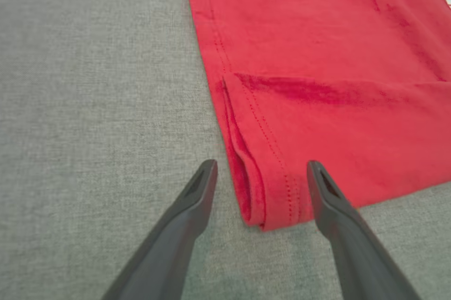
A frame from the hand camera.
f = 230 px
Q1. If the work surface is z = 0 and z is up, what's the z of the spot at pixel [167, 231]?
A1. ~45 millimetres

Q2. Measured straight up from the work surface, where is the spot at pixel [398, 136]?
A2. ~0 millimetres

